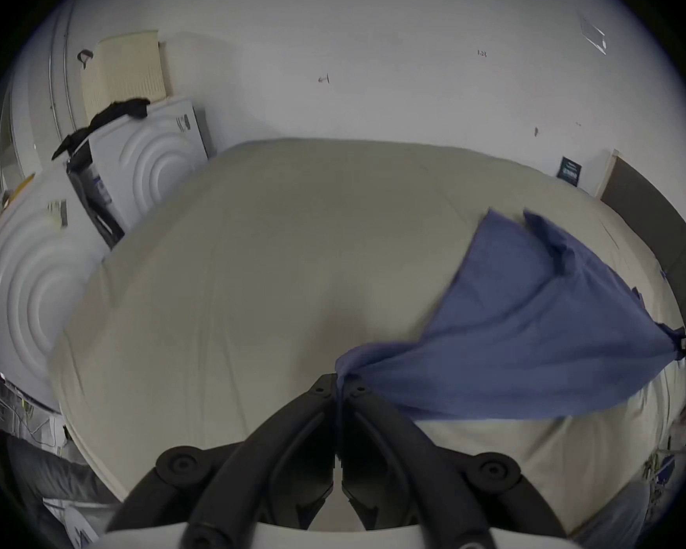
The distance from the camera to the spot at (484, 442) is 137 mm.
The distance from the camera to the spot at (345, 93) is 728 mm.
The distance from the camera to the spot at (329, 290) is 266 mm.
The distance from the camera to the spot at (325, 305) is 251 mm.
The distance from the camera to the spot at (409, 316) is 236 mm.
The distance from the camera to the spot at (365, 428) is 66 mm.
